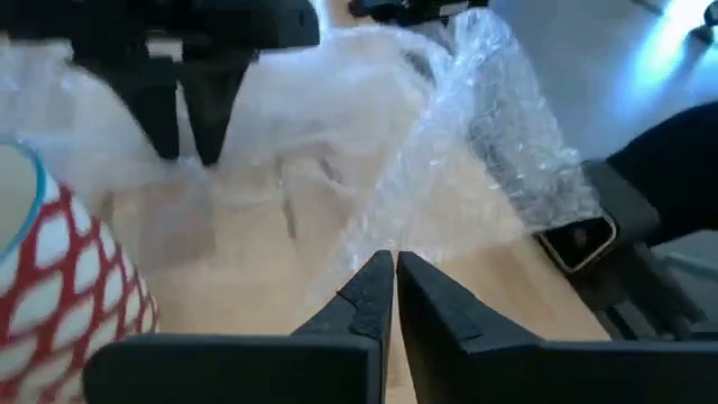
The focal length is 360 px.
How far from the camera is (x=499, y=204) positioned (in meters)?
0.244

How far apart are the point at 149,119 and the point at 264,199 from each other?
86 mm

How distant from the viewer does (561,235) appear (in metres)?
0.214

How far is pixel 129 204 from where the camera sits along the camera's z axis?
0.820ft

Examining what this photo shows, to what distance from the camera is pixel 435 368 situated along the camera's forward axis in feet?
0.231

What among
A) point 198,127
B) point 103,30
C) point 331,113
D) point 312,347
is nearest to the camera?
point 312,347

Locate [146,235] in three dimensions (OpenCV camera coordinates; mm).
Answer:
(-140, 19, 235)

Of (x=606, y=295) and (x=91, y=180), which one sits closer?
(x=606, y=295)

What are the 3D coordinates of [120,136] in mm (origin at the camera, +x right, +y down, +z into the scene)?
(-196, -56, 292)

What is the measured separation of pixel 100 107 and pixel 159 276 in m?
0.196

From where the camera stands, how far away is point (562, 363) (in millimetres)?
34

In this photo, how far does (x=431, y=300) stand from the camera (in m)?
0.073

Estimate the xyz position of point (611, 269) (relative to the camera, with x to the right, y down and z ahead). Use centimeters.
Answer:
(13.4, 3.5, 19.3)

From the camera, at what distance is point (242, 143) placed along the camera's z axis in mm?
286

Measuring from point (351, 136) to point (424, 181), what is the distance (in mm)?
73

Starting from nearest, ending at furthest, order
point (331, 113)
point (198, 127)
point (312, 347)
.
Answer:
point (312, 347), point (198, 127), point (331, 113)

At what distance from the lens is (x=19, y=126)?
30.0 centimetres

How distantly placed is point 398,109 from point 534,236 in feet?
0.501

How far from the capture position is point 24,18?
0.499 ft

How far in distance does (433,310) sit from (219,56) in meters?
0.178

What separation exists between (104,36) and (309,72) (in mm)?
188

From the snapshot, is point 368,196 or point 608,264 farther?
point 368,196

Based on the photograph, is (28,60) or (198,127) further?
(28,60)
